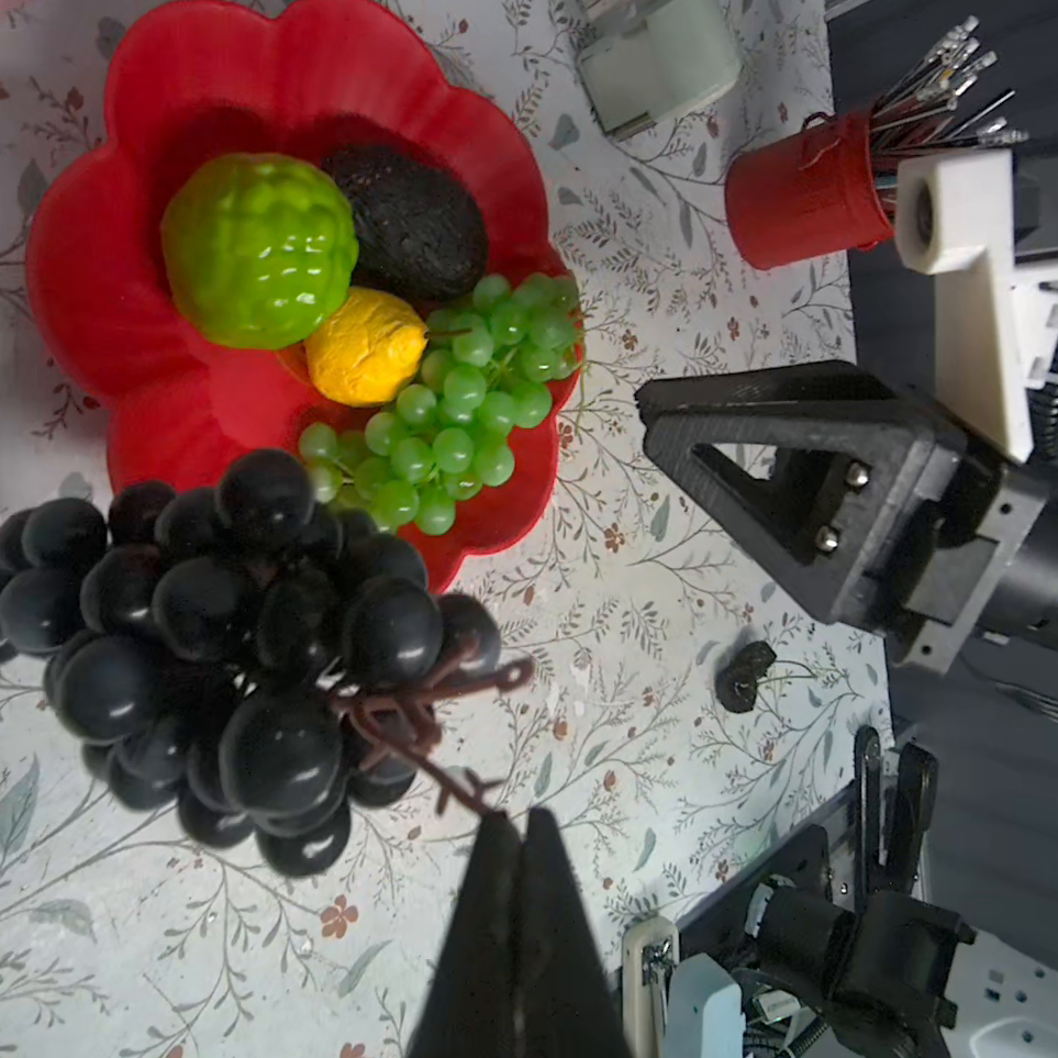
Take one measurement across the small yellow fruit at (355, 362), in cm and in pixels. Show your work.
True span ≈ 5.3 cm
Endpoints: (326, 396), (408, 304)
Span in pixels = √((408 − 326)² + (396 − 304)²) = 123 px
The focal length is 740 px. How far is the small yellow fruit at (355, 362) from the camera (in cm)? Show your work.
Distance = focal length × true span ÷ span in pixels = 740 × 5.3 ÷ 123 = 31.9 cm
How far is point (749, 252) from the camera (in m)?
0.598
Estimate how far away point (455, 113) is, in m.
0.368
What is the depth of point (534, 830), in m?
0.087
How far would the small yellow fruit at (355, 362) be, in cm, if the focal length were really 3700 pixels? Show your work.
Distance = focal length × true span ÷ span in pixels = 3700 × 5.3 ÷ 123 = 159.4 cm
